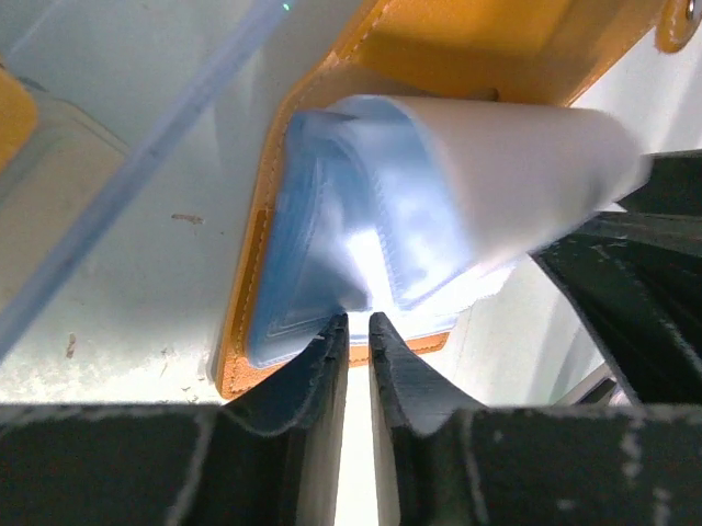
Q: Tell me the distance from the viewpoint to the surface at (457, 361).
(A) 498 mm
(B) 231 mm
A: (B) 231 mm
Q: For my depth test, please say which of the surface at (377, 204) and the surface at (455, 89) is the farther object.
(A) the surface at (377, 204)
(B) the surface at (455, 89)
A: (B) the surface at (455, 89)
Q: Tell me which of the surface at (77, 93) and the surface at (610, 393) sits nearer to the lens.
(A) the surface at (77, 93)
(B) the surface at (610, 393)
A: (A) the surface at (77, 93)
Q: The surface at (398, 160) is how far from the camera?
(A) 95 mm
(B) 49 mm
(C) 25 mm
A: (A) 95 mm
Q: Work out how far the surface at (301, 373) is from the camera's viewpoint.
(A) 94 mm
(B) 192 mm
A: (A) 94 mm
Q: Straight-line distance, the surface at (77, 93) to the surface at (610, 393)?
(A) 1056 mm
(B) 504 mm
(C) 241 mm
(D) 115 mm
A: (B) 504 mm
